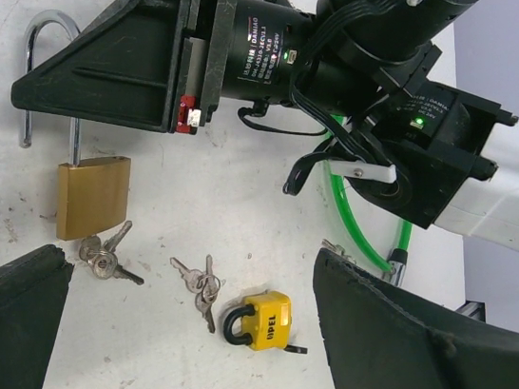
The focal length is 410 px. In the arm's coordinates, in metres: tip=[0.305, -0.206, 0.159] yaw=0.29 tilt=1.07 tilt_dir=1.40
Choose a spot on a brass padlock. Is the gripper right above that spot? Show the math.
Brass padlock: pixel (94, 198)
Going straight down, the gripper lands at: (64, 237)
Error right in the picture ~ 0.017 m
Error up in the picture ~ 0.023 m
Picture right, in the arm's axes = (cos(yaw), sin(yaw)) = (cos(0.29), sin(0.29)) = (0.958, 0.286)
Picture up, in the arm's axes = (-sin(yaw), cos(yaw)) = (-0.286, 0.958)
Move = error right * picture right + error up * picture up = 0.017 * (0.958, 0.286) + 0.023 * (-0.286, 0.958) = (0.010, 0.027) m
Goal = tip + move = (0.305, -0.206) + (0.010, 0.027) = (0.315, -0.179) m
Length of the move = sqrt(0.010**2 + 0.027**2) = 0.029 m
Lined up (within 0.02 m)? 0.029 >= 0.02, so no
